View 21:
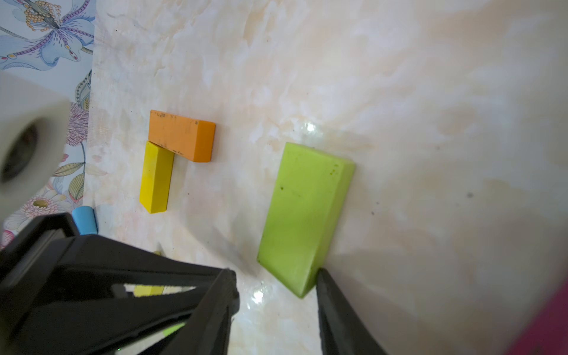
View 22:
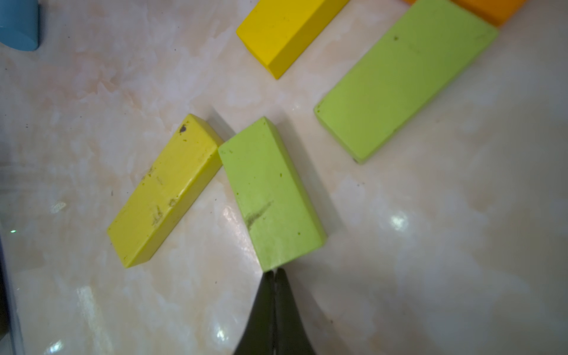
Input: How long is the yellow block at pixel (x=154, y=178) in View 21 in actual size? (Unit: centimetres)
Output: Around 6.0 cm.
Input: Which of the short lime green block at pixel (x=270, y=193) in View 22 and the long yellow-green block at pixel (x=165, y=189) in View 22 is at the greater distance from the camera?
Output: The long yellow-green block.
